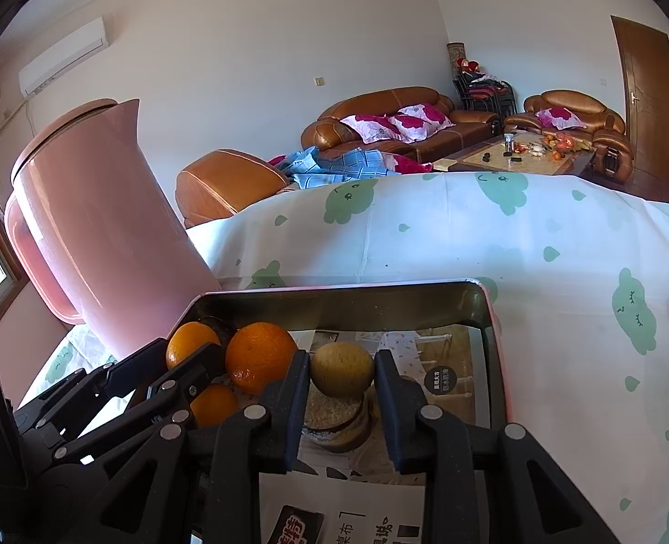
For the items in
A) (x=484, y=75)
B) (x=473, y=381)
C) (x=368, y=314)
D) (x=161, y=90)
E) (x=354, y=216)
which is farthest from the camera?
(x=484, y=75)

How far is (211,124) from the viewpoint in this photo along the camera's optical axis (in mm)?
1917

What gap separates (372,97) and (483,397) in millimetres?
2931

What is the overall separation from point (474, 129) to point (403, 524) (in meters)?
3.038

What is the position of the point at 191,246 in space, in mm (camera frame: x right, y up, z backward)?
(-131, 24, -234)

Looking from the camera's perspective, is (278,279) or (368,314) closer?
(368,314)

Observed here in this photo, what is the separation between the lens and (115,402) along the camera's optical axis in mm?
187

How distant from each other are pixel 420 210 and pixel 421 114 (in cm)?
272.1

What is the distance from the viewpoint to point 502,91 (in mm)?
2618

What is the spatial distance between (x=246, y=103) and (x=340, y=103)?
878mm

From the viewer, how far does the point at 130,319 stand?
180 millimetres

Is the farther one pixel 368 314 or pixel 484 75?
pixel 484 75

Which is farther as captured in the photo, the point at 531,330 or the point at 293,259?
the point at 293,259

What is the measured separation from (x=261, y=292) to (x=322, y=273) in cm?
6.2

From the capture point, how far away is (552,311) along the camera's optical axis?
0.151 meters

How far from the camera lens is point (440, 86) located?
3.092 m

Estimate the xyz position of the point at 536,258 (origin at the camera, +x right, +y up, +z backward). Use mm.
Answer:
(148, 12, -170)

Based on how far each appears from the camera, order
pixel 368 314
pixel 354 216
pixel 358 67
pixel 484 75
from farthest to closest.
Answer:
pixel 484 75 > pixel 358 67 > pixel 354 216 > pixel 368 314

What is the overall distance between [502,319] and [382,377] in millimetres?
115

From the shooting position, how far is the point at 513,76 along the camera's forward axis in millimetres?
2572

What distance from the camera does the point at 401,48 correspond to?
8.531 ft

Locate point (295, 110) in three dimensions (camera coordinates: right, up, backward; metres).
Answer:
(-0.365, 1.480, -2.278)

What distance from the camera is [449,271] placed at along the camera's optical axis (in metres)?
0.195
